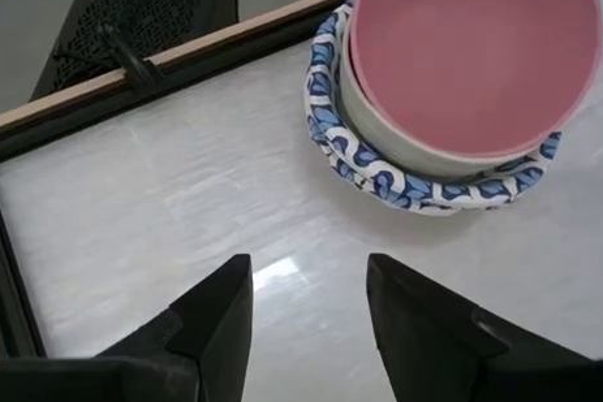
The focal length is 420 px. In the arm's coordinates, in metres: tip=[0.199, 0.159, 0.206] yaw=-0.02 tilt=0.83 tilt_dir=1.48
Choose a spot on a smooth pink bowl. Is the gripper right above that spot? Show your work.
Smooth pink bowl: at (477, 35)
Going straight down, the gripper lands at: (263, 364)
Error right in the image ~ 0.142 m
Error up in the image ~ 0.204 m
Image right, in the arm's axes = (cos(yaw), sin(yaw)) = (cos(-0.02), sin(-0.02)) = (1.000, -0.020)
Image up, in the arm's axes = (-sin(yaw), cos(yaw)) = (0.020, 1.000)
Move = error right * image right + error up * image up = 0.142 * (1.000, -0.020) + 0.204 * (0.020, 1.000) = (0.146, 0.201) m
New position = tip + move = (0.199, 0.159) + (0.146, 0.201) = (0.345, 0.360) m
Distance to move = sqrt(0.146**2 + 0.201**2) = 0.248 m
Lined up (within 0.02 m)? 0.248 >= 0.02, so no
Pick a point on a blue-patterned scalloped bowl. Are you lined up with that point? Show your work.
Blue-patterned scalloped bowl: at (494, 189)
Going straight down, the gripper lands at: (263, 364)
Error right in the image ~ 0.146 m
Error up in the image ~ 0.100 m
Image right, in the arm's axes = (cos(yaw), sin(yaw)) = (cos(-0.02), sin(-0.02)) = (1.000, -0.020)
Image up, in the arm's axes = (-sin(yaw), cos(yaw)) = (0.020, 1.000)
Move = error right * image right + error up * image up = 0.146 * (1.000, -0.020) + 0.100 * (0.020, 1.000) = (0.148, 0.097) m
New position = tip + move = (0.199, 0.159) + (0.148, 0.097) = (0.347, 0.256) m
Distance to move = sqrt(0.148**2 + 0.097**2) = 0.177 m
Lined up (within 0.02 m)? 0.177 >= 0.02, so no
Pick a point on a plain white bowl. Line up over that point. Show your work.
Plain white bowl: at (421, 159)
Going straight down, the gripper lands at: (263, 364)
Error right in the image ~ 0.091 m
Error up in the image ~ 0.110 m
Image right, in the arm's axes = (cos(yaw), sin(yaw)) = (cos(-0.02), sin(-0.02)) = (1.000, -0.020)
Image up, in the arm's axes = (-sin(yaw), cos(yaw)) = (0.020, 1.000)
Move = error right * image right + error up * image up = 0.091 * (1.000, -0.020) + 0.110 * (0.020, 1.000) = (0.093, 0.108) m
New position = tip + move = (0.199, 0.159) + (0.093, 0.108) = (0.292, 0.267) m
Distance to move = sqrt(0.093**2 + 0.108**2) = 0.143 m
Lined up before the move (within 0.02 m)? 0.143 >= 0.02, so no
